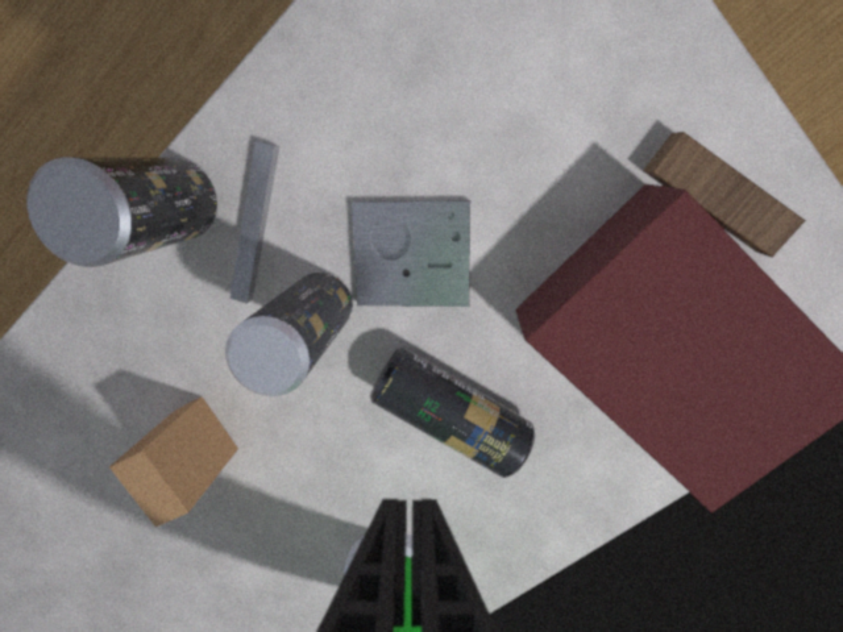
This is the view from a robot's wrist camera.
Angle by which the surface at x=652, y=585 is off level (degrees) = 90
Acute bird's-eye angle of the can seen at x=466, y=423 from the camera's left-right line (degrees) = 31
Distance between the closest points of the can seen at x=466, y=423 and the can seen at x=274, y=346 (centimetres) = 5
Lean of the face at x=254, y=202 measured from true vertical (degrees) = 90
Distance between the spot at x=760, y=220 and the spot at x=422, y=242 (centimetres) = 25
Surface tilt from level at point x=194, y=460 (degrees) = 90
